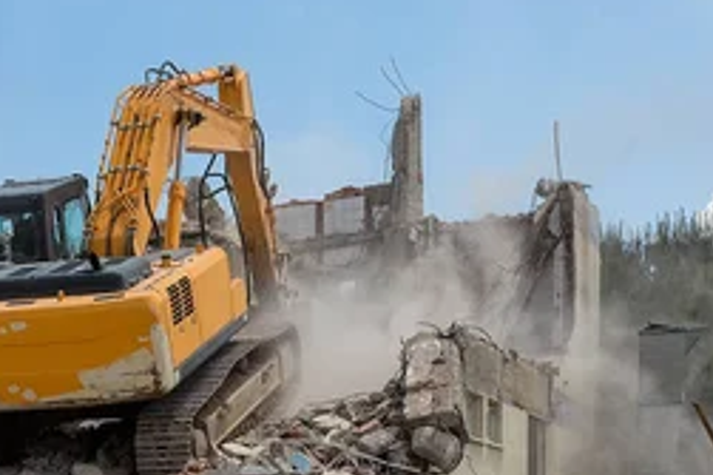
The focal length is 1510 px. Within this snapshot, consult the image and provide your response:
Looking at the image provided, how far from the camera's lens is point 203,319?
380 inches

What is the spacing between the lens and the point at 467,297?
18.7 meters

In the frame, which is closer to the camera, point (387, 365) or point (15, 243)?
point (15, 243)

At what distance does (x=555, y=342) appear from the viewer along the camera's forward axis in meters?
17.6

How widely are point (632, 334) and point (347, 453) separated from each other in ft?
33.7

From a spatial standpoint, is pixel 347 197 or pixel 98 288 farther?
pixel 347 197

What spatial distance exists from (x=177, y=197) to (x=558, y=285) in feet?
27.5

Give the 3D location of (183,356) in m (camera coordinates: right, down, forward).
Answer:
(-1.05, 0.73, 9.15)

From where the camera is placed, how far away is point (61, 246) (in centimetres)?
996

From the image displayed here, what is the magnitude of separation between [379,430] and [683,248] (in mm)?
18676

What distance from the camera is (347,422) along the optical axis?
35.0ft

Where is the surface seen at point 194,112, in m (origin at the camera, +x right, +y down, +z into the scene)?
(-1.15, -0.89, 10.72)

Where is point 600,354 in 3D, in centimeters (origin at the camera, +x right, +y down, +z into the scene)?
(292, 141, 1862)

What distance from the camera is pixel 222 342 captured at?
10221 mm

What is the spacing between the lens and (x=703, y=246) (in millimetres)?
27962

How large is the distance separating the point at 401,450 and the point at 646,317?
13.6 metres

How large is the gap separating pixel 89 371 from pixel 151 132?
81.1 inches

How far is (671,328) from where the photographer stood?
62.0 ft

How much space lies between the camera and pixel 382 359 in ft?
49.7

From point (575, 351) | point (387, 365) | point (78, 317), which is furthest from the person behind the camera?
point (575, 351)

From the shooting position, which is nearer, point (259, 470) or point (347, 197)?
point (259, 470)

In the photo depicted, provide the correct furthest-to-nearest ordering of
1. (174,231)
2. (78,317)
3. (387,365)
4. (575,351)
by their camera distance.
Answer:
(575,351)
(387,365)
(174,231)
(78,317)

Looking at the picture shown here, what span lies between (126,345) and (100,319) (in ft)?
0.69
